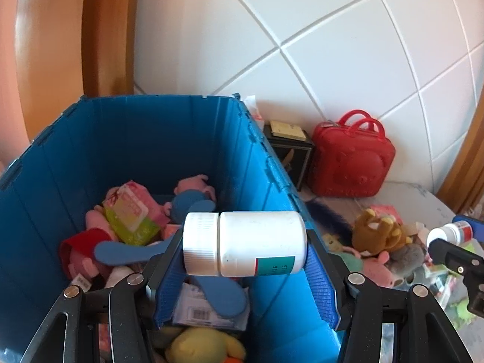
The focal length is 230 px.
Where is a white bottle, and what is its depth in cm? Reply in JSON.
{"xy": [231, 244], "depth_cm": 9.7}
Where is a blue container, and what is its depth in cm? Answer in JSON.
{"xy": [283, 357], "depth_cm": 19.6}
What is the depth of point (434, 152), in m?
0.865
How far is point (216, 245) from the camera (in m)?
0.097
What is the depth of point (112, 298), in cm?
6.2
